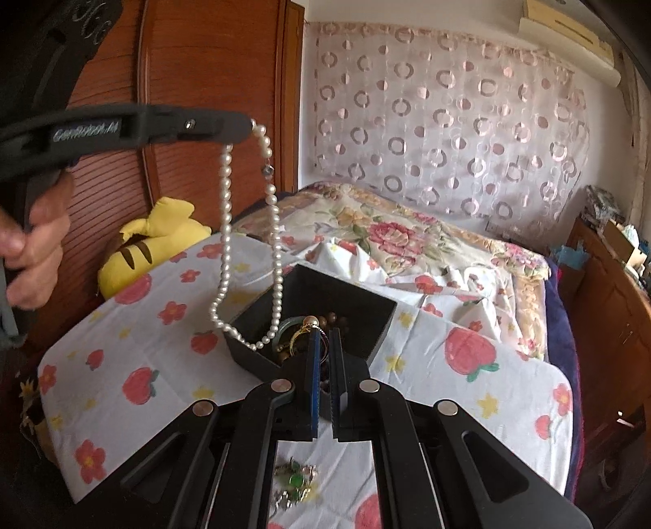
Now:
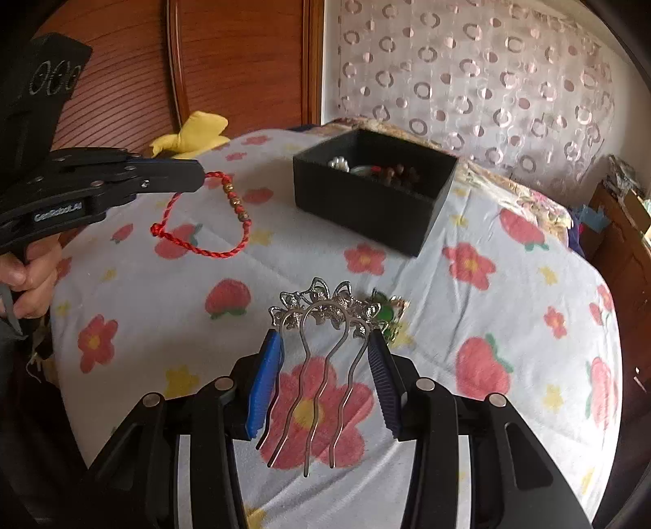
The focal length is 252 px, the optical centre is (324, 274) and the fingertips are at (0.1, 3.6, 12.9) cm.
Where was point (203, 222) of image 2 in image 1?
[158, 368]
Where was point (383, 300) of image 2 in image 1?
[297, 468]
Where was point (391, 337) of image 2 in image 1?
[299, 497]
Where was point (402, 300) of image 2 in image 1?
[312, 468]
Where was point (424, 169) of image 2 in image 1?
[358, 317]
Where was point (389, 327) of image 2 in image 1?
[298, 490]
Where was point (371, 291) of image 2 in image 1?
[289, 457]
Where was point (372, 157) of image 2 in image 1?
[309, 302]
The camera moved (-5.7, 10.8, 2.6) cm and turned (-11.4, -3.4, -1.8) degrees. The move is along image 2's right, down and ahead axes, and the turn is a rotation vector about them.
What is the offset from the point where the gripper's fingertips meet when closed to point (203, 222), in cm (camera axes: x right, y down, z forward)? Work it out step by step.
In image 1: (158, 368)
Lens distortion: too large to triangulate
Depth by eye ≈ 23.3 cm
Right of the camera ≈ -12.4 cm
Down from the camera ≈ -5.3 cm
Offset = (right, down, depth) − fingertips = (-12.4, -5.3, 23.3) − (0.1, 3.6, 12.9) = (-12.5, -8.9, 10.4) cm
Between the fingers? no
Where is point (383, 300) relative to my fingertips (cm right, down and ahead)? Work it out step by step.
In image 1: (297, 468)
Lens distortion: too large to triangulate
Depth by eye ≈ 16.7 cm
Right of the camera = (x − centre x) × depth ÷ focal length = (383 − 324) × 16.7 ÷ 252 = 3.9 cm
Down from the camera = (y − centre y) × depth ÷ focal length = (300 − 274) × 16.7 ÷ 252 = 1.7 cm
Offset = (right, down, depth) − fingertips = (3.9, 1.7, 16.7) − (0.1, 3.6, 12.9) = (3.8, -1.9, 3.8) cm
Between the fingers? no
